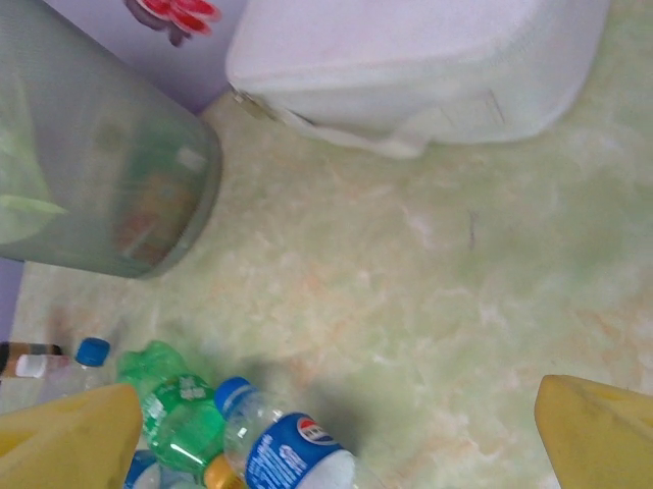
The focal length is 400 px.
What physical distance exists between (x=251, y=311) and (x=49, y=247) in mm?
190

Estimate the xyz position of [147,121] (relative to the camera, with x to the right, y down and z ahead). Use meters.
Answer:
(-0.173, -0.118, 0.376)

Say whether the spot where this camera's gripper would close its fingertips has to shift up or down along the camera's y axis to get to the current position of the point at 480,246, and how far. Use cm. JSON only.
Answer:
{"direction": "up", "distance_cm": 3.6}

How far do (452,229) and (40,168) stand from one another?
30.6 centimetres

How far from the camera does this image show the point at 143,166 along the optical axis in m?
0.362

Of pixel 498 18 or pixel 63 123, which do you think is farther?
pixel 63 123

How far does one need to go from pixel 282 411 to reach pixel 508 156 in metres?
0.231

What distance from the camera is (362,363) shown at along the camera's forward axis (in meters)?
0.281

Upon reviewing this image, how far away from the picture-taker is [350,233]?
12.66 inches

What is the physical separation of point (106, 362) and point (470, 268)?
16.92 inches

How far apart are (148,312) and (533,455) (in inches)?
15.56

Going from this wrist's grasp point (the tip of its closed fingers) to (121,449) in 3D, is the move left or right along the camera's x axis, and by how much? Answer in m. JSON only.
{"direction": "left", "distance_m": 0.048}

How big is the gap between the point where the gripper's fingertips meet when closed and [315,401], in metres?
0.216

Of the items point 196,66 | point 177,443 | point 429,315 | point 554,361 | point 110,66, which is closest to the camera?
point 554,361

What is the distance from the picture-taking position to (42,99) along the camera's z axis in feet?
0.956

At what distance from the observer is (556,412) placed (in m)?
0.084

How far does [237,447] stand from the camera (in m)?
0.257

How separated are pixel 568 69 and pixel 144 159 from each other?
338mm

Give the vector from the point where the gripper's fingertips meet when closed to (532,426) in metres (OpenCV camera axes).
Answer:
(0.108, 0.062, 0.121)

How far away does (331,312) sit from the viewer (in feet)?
1.015

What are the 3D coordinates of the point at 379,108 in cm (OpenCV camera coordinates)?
(3.3, -9.1, 26.3)

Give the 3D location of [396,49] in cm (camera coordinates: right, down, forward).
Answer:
(3.8, -11.1, 22.3)

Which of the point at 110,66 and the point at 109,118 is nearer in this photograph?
the point at 109,118

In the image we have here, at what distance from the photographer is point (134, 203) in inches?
14.39

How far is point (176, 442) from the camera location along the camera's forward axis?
28.6 centimetres

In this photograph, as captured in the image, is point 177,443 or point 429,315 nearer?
point 429,315

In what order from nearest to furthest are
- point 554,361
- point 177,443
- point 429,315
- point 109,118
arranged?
point 554,361 → point 429,315 → point 177,443 → point 109,118
